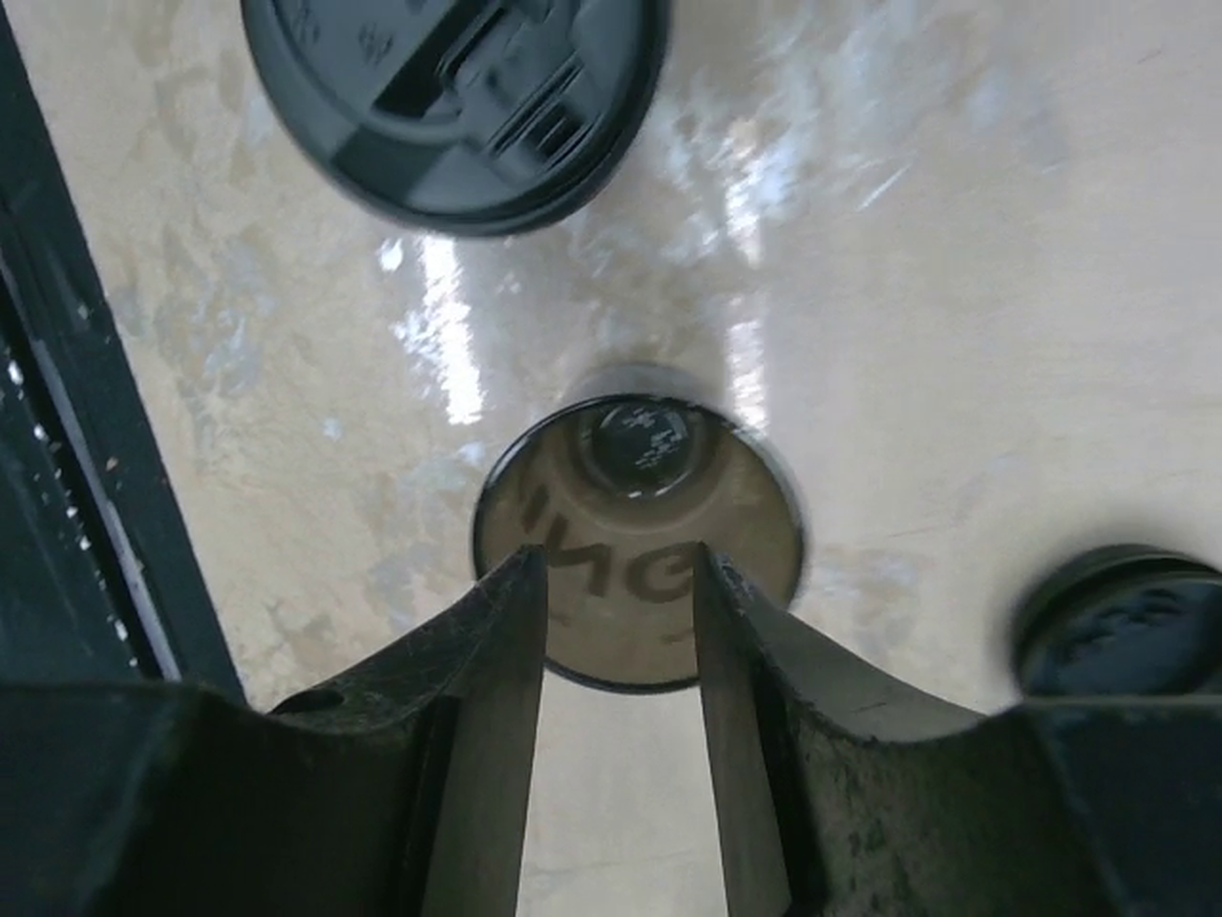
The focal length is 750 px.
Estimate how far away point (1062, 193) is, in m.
0.250
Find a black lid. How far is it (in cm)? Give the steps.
Position in the image: (472, 115)
Opposite edges: (281, 117), (642, 117)
Span in the image = 642 − 281 = 361 px
Real span ≈ 7.6 cm
Distance = focal length × real span / span in the image = 750 × 7.6 / 361 = 15.8 cm
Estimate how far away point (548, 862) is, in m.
0.370
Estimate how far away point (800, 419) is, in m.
0.282
